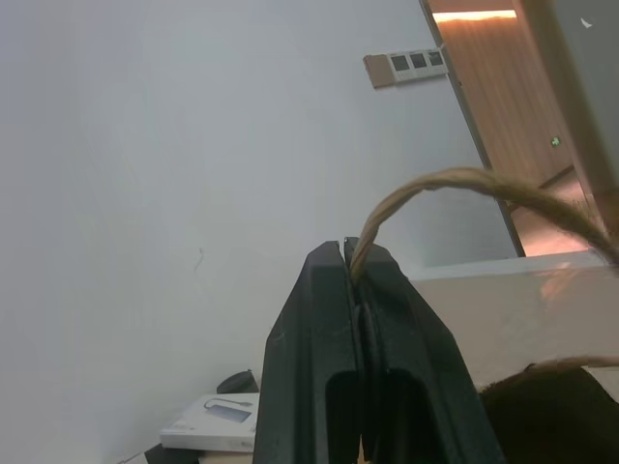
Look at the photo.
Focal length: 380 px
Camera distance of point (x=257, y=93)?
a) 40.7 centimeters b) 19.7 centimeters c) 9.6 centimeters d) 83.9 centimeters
d) 83.9 centimeters
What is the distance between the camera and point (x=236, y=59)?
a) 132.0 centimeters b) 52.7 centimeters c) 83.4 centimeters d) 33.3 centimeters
c) 83.4 centimeters
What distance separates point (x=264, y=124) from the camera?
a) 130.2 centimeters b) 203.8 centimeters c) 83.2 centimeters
c) 83.2 centimeters
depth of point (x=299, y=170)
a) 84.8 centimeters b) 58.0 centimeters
a) 84.8 centimeters
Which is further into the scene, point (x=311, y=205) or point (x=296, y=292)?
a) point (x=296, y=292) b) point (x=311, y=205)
b) point (x=311, y=205)
